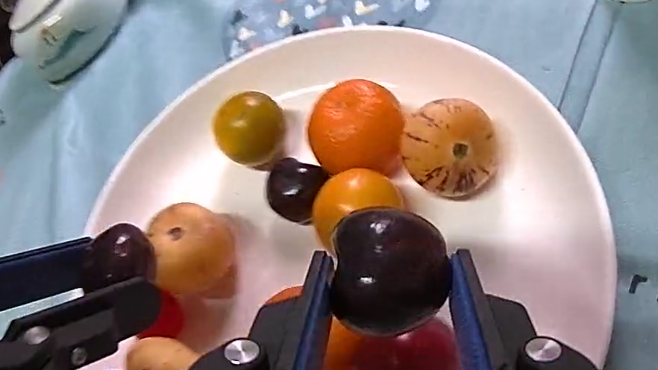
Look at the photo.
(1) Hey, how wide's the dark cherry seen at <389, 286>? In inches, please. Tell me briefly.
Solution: For the dark cherry seen at <389, 286>, the width is 1.1 inches.
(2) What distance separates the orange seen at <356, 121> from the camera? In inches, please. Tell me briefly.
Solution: Looking through the camera, the orange seen at <356, 121> is about 7.7 inches away.
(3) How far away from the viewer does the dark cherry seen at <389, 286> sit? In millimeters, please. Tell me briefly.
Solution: From the viewpoint of this photo, the dark cherry seen at <389, 286> is 106 millimeters away.
